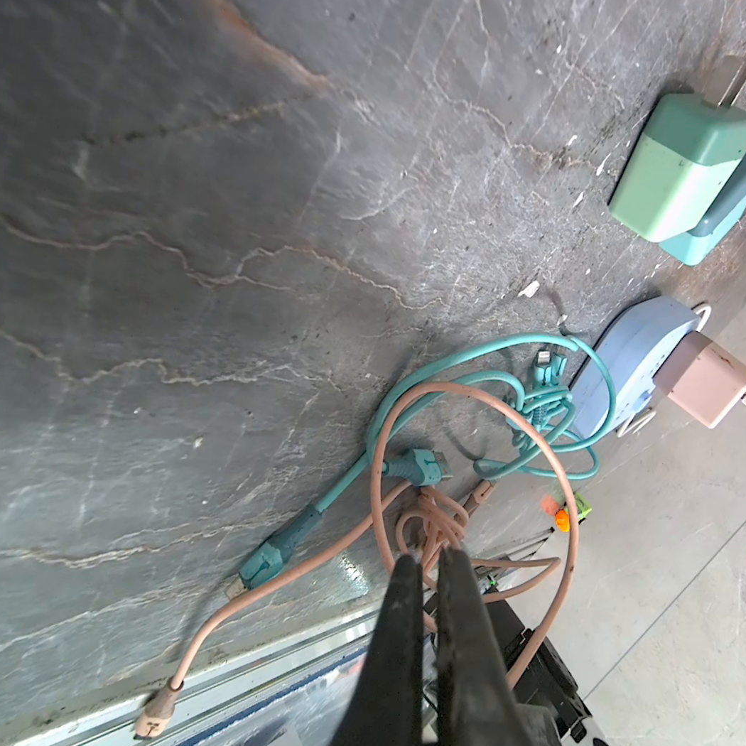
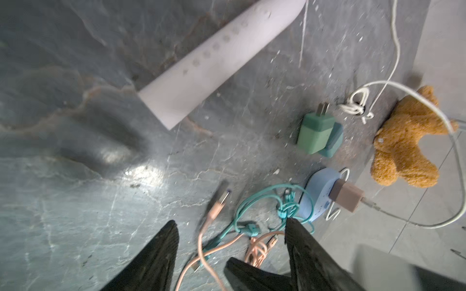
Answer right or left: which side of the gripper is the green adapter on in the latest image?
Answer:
Right.
